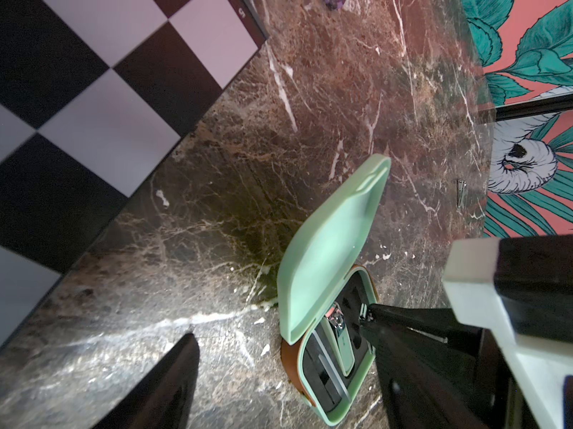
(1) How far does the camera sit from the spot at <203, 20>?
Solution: 107 millimeters
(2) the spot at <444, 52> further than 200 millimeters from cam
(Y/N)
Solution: Y
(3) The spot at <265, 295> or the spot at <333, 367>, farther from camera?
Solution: the spot at <333, 367>
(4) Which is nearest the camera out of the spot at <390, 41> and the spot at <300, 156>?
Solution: the spot at <300, 156>
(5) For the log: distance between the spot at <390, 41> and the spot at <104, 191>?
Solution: 320 millimeters
